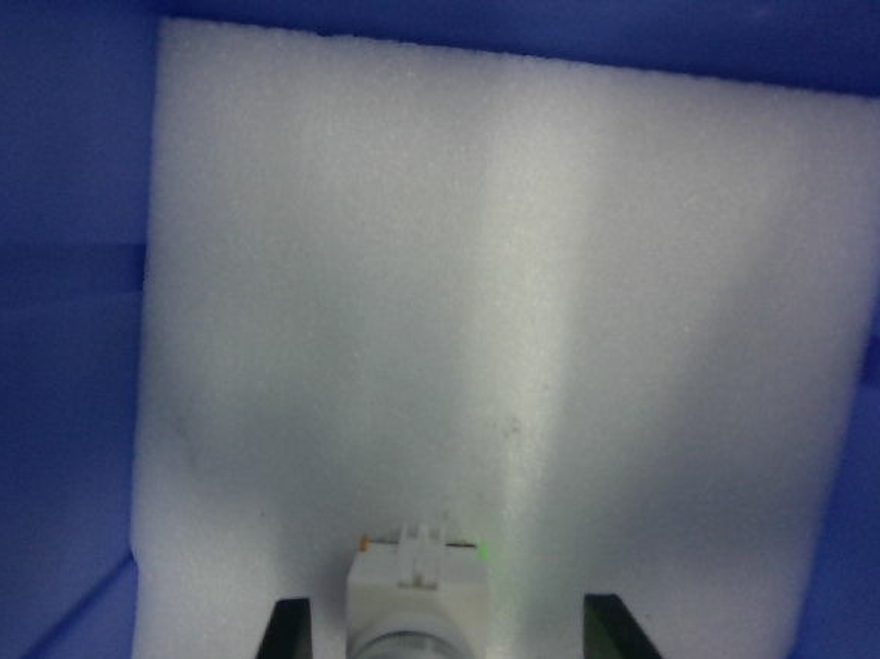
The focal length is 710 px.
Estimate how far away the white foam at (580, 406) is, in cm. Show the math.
Real span ≈ 19.5 cm
Opposite edges: (141, 378), (843, 423)
Span in pixels = √((843 - 141)² + (423 - 378)²) = 703 px
Distance from the camera = focal length × real span / span in pixels = 710 × 19.5 / 703 = 19.7 cm
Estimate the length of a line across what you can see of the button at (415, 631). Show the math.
Real span ≈ 3.5 cm
Opposite edges: (346, 629), (484, 634)
Span in pixels = √((484 - 346)² + (634 - 629)²) = 138 px
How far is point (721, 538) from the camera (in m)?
0.20
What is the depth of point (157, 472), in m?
0.21
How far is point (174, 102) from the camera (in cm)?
18.9
